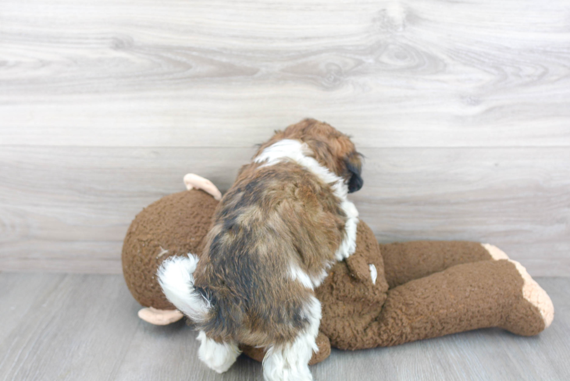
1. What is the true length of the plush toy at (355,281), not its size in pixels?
~54cm
